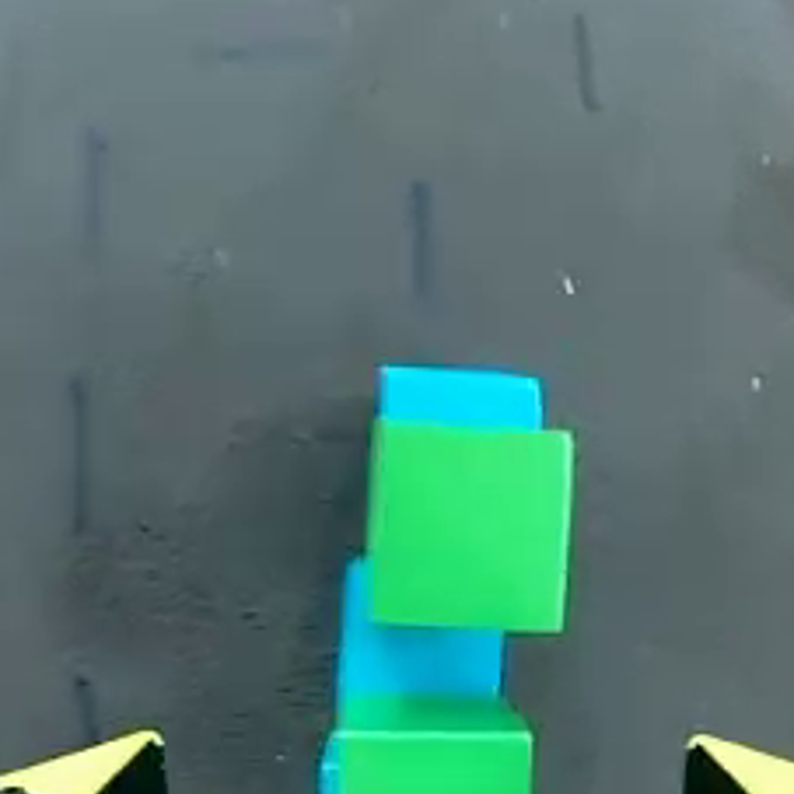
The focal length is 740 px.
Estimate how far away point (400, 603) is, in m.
0.11
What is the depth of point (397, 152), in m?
0.17
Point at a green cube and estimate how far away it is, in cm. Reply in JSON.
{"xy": [470, 515], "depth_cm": 10.9}
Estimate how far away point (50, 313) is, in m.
0.16
